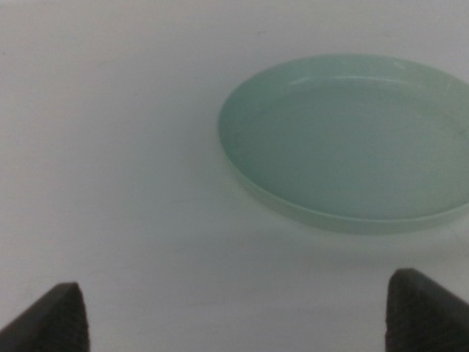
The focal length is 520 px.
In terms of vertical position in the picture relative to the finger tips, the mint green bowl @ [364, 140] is further up.
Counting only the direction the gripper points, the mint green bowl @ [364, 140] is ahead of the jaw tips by 0.25 m.
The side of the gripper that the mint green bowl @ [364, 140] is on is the right.
